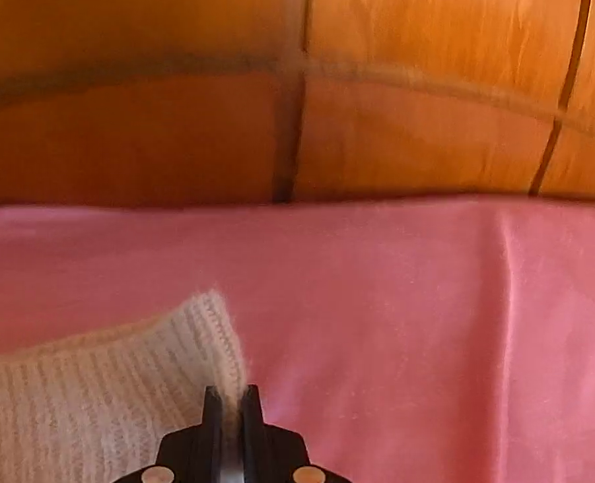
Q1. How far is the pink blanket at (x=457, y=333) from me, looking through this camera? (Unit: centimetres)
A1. 27.7 centimetres.

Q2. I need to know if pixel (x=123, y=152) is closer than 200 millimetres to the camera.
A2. No.

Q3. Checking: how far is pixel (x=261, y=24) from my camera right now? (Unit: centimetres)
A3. 33.3 centimetres.

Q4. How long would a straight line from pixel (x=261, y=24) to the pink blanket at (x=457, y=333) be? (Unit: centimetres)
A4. 30.4 centimetres.

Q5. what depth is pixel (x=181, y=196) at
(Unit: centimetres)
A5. 44.5 centimetres.

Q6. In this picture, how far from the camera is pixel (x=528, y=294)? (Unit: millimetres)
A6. 316 millimetres.

